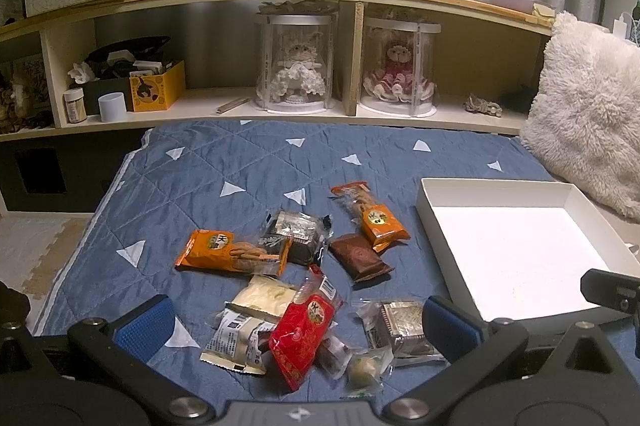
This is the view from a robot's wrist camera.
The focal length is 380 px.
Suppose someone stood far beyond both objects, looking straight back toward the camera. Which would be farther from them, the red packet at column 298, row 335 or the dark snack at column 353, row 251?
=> the red packet
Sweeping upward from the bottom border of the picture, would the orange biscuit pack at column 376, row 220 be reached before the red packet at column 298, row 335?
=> no
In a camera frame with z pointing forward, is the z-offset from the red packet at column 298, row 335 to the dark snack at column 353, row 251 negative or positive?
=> positive
